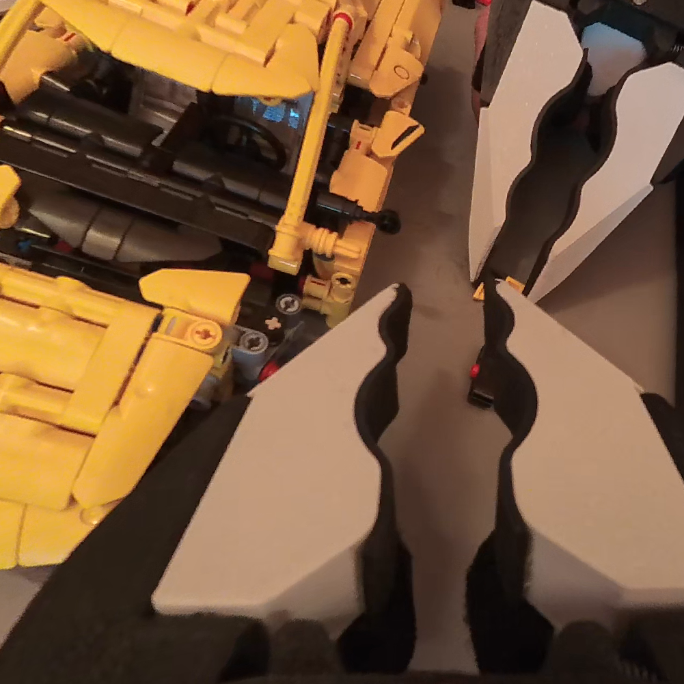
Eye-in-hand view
Is point (501, 195) less than 8 centimeters out from the lens? No.
is point (430, 278) more distant from the lens than point (208, 388) Yes.
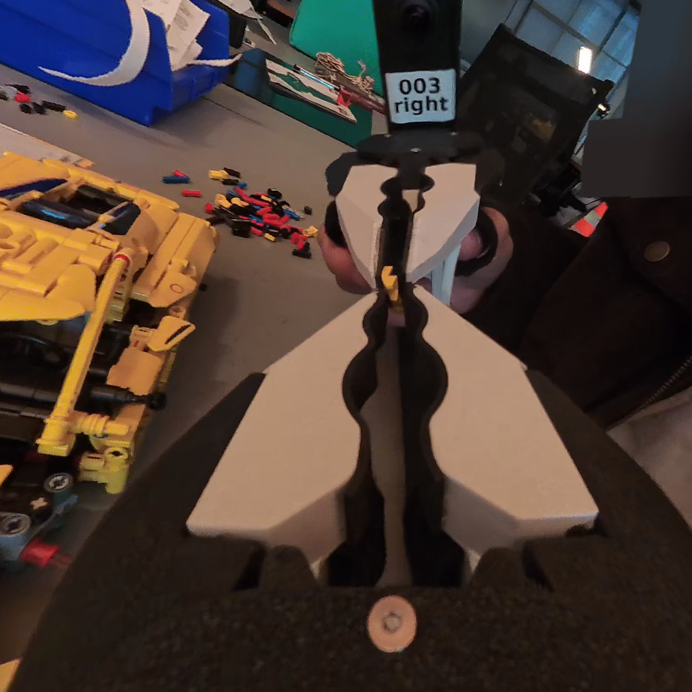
Is point (379, 108) less than 230 centimeters out from the lens? Yes.
is the table seen at (253, 301) more distant from the lens than point (104, 14) No.
